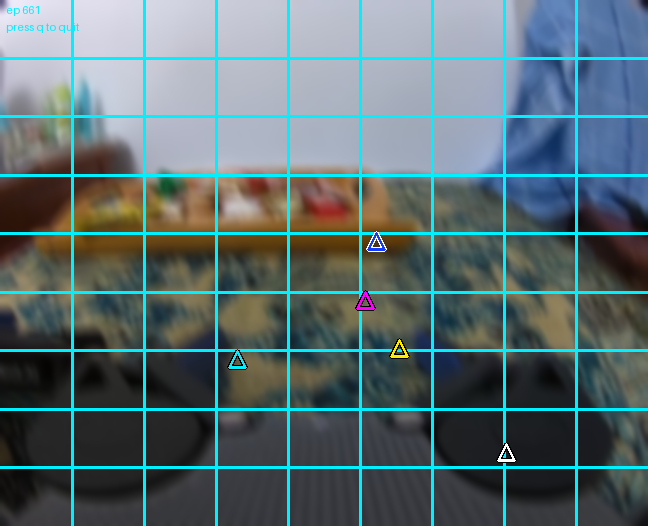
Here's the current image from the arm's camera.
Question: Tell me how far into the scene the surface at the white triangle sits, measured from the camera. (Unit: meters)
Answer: 0.039

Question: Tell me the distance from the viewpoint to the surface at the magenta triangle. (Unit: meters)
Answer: 0.187

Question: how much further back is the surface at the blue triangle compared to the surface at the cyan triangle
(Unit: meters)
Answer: 0.090

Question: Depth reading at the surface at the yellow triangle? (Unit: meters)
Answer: 0.151

